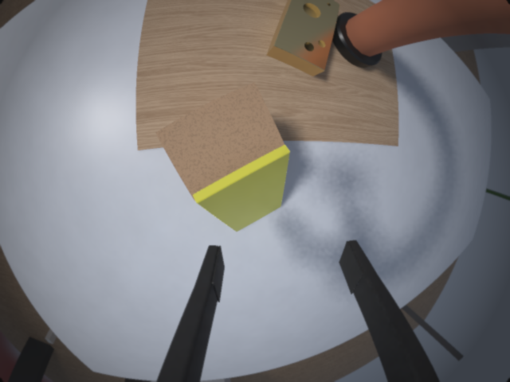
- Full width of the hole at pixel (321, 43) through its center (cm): 1.0
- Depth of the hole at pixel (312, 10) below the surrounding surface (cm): 0.9
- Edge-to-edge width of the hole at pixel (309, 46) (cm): 1.2
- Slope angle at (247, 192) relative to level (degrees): 51
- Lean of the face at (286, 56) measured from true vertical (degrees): 1
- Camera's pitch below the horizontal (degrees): 70
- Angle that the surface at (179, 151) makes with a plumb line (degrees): 90
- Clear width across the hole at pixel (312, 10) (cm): 2.4
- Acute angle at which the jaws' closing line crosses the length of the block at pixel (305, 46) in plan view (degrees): 71
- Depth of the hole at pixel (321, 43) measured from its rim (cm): 0.5
